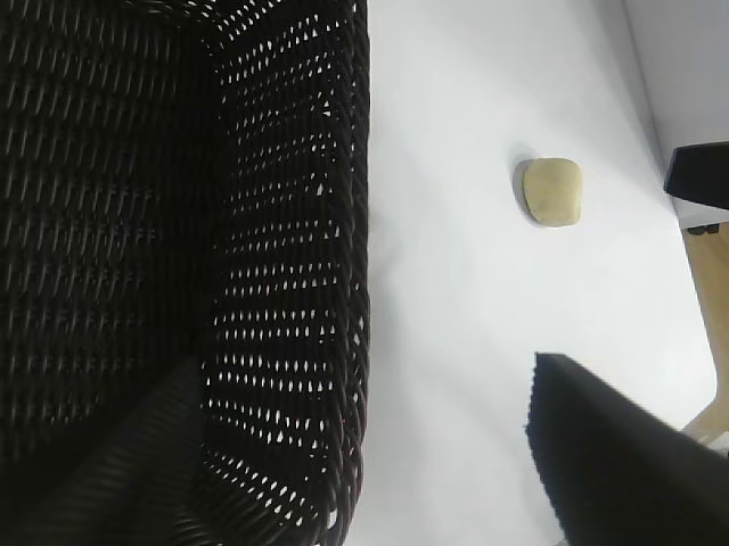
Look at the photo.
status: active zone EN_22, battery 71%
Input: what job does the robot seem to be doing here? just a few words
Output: probably putting the yellowish lump in the basket
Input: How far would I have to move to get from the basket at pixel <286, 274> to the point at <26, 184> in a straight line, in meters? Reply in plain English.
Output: Straight-line distance, the basket at pixel <286, 274> to the point at <26, 184>: 0.127 metres.
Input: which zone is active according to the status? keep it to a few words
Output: zone EN_22
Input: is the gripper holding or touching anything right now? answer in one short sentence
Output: it doesn't look like the gripper is holding anything.
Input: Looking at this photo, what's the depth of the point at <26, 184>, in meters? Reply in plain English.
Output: The point at <26, 184> lies at roughly 0.276 metres from the camera.
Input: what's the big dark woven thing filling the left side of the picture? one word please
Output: basket
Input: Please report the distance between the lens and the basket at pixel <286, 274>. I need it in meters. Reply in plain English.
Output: The basket at pixel <286, 274> appears at a camera distance of 0.292 metres.
